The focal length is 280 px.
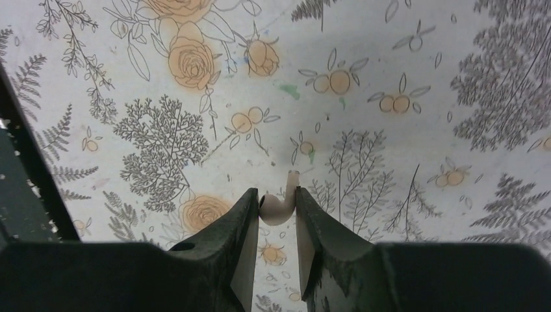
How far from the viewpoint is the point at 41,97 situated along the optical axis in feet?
0.562

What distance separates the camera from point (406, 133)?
16.3 centimetres

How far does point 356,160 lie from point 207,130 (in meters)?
0.093

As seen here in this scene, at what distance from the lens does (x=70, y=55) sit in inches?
6.25

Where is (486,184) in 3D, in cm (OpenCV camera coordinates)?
(12.9, 1.6, 17.3)

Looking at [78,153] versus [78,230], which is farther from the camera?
[78,230]

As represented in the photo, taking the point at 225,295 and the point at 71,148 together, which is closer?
the point at 225,295

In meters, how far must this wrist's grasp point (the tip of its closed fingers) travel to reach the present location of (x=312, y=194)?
0.044

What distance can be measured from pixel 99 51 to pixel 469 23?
195 millimetres

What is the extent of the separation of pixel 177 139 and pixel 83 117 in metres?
0.060

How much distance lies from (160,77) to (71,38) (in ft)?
0.171

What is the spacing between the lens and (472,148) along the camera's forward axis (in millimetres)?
163

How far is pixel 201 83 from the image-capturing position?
0.160 m

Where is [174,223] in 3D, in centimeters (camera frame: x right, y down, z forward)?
(-7.6, 4.7, 20.5)

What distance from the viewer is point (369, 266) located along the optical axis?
3.5 cm

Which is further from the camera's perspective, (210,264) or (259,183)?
(259,183)

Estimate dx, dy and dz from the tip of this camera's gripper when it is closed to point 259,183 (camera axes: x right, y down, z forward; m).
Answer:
(-0.011, -0.002, 0.036)

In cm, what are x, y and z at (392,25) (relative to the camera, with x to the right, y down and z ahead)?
(5.7, -6.7, 14.0)

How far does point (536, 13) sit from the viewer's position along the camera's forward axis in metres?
0.133

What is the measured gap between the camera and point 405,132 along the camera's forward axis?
16.3 centimetres

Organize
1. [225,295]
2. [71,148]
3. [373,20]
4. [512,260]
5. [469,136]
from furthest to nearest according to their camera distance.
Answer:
1. [71,148]
2. [469,136]
3. [373,20]
4. [225,295]
5. [512,260]

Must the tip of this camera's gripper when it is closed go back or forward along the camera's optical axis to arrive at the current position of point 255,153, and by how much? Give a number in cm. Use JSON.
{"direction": "forward", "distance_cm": 2.7}

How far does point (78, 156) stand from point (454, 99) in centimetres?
23.5

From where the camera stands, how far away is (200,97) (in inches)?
6.43

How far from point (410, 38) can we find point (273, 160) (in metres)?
0.100

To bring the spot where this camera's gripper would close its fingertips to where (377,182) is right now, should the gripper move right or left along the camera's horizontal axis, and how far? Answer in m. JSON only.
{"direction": "right", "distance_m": 0.064}

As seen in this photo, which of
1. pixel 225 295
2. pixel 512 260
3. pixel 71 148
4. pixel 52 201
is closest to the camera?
pixel 512 260
